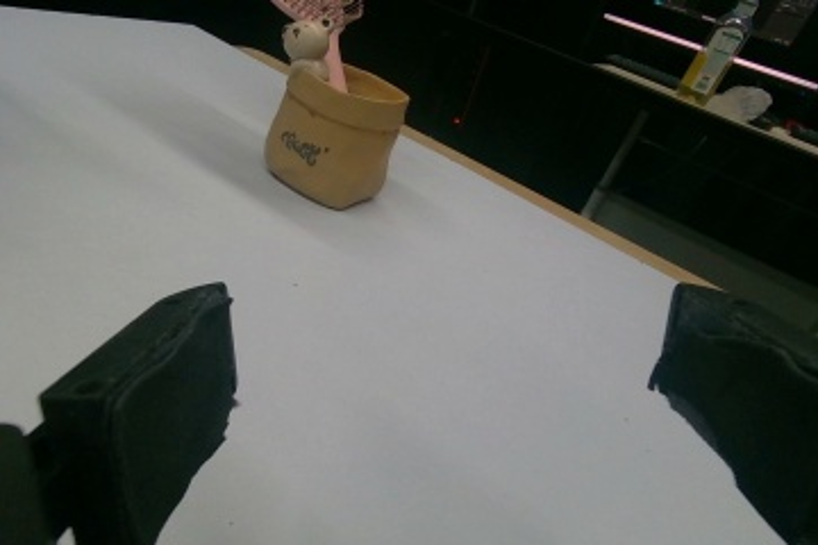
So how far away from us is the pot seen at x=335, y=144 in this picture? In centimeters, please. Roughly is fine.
about 31 centimeters

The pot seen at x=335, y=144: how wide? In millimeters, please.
about 74 millimeters

